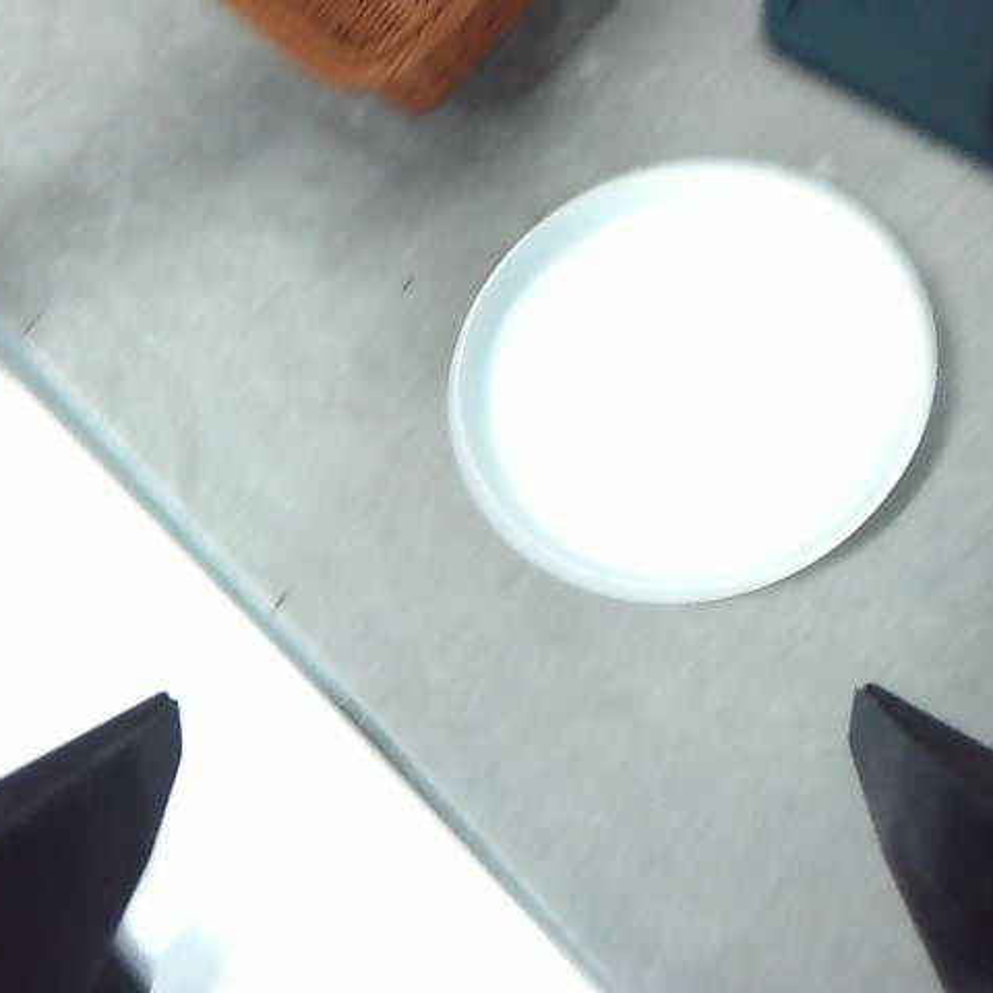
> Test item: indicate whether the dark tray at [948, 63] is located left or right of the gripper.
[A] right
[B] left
[A] right
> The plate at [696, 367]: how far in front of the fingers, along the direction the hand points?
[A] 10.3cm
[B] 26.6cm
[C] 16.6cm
[B] 26.6cm
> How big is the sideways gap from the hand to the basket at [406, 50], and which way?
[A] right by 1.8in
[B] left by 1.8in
[B] left by 1.8in
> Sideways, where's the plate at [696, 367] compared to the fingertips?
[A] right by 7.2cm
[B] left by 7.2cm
[A] right by 7.2cm
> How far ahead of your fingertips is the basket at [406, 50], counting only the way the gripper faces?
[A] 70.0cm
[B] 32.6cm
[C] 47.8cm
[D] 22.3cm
[B] 32.6cm
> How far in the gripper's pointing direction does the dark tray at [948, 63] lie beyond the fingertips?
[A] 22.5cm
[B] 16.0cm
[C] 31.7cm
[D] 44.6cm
[C] 31.7cm
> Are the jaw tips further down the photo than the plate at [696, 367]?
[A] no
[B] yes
[B] yes
